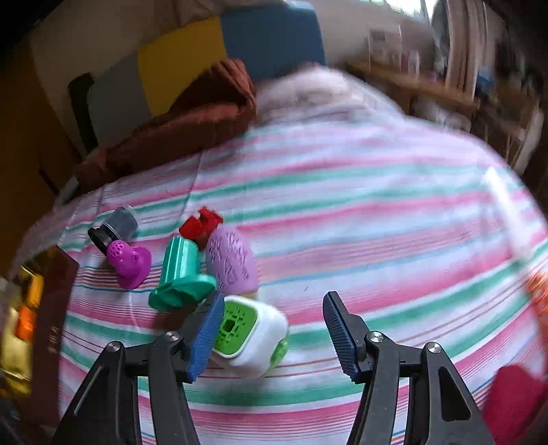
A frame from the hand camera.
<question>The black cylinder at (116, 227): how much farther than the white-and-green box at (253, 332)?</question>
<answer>91 mm</answer>
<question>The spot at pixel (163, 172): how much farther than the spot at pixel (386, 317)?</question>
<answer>174 mm</answer>
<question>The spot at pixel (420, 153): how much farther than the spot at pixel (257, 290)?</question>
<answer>85 mm</answer>
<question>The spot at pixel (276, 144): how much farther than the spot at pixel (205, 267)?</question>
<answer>108 mm</answer>
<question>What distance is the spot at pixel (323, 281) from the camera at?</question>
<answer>175 mm</answer>
